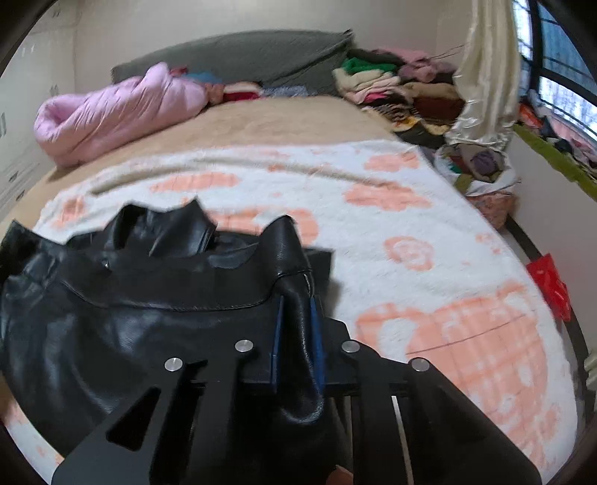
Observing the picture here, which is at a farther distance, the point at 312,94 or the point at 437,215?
the point at 312,94

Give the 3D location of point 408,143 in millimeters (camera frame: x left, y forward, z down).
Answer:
(-694, 1209, -639)

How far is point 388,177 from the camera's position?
386 mm

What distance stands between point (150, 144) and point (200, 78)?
72.9 cm

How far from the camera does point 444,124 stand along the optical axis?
1144mm

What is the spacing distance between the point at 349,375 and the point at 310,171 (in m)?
0.374

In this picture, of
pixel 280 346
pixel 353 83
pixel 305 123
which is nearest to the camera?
pixel 280 346

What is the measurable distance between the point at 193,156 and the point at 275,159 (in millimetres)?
187

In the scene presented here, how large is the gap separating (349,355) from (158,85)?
1119 mm

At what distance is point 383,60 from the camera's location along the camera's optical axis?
1.043 meters

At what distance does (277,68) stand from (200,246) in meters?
1.767

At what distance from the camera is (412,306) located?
0.194 meters

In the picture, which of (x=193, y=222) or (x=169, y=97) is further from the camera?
(x=169, y=97)

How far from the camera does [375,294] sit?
8.10 inches

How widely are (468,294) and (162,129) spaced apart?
45.43 inches

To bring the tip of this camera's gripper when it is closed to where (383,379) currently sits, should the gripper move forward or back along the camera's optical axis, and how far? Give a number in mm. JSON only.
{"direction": "back", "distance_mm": 69}

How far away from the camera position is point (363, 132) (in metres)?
0.663

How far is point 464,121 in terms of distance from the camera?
1060 mm

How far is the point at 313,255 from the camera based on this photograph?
0.611 ft

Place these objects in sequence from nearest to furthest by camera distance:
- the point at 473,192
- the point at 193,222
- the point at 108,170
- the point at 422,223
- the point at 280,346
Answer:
the point at 280,346 → the point at 193,222 → the point at 422,223 → the point at 108,170 → the point at 473,192

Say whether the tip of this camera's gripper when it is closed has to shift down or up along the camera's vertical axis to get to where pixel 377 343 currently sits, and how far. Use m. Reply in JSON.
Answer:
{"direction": "down", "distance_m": 0.044}

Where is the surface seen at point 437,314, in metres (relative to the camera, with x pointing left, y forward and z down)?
(-0.136, 0.184, 0.066)

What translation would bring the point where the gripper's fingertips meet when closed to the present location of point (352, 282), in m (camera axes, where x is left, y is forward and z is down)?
(-0.052, 0.089, 0.000)

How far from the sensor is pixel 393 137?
2.144ft

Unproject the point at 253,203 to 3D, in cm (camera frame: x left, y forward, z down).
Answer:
(6.2, 32.1, -5.9)

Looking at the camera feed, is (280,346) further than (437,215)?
No

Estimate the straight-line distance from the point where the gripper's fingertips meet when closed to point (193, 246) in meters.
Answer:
0.149
